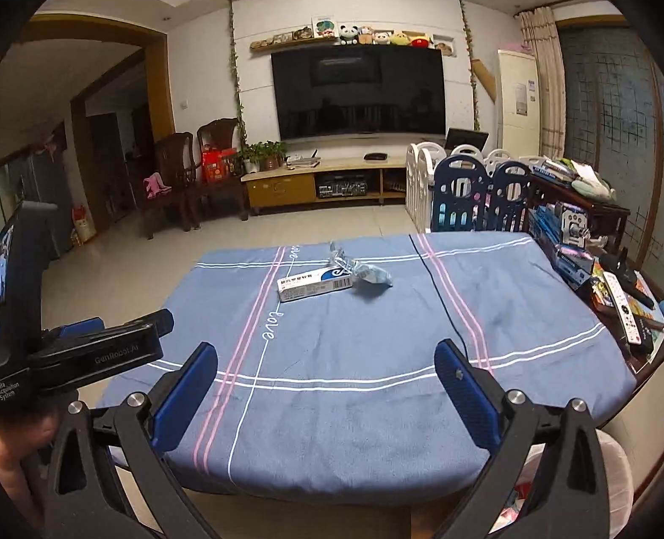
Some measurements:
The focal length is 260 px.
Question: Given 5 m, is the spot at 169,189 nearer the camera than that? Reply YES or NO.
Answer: YES

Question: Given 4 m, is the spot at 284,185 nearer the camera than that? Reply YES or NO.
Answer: YES

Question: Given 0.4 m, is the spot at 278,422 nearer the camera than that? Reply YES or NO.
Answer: YES

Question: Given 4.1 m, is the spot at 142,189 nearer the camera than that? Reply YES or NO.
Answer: YES

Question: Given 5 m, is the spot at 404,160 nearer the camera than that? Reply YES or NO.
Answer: YES

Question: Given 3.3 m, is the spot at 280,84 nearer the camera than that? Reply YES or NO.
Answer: YES

